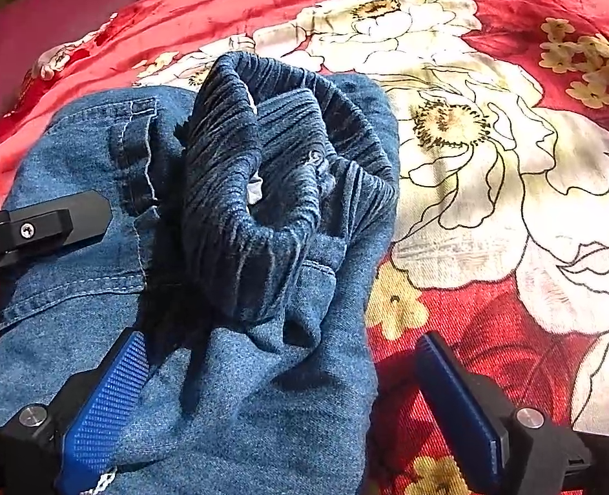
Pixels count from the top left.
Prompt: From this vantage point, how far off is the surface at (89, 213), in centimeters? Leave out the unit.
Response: 13.0

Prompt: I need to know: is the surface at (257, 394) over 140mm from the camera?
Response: No.

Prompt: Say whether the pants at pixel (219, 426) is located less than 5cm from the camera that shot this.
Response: No.

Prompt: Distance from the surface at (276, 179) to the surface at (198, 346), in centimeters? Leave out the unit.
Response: 5.4

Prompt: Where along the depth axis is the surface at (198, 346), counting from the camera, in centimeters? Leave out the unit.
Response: 11.2

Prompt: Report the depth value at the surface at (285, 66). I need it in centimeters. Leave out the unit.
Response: 13.5

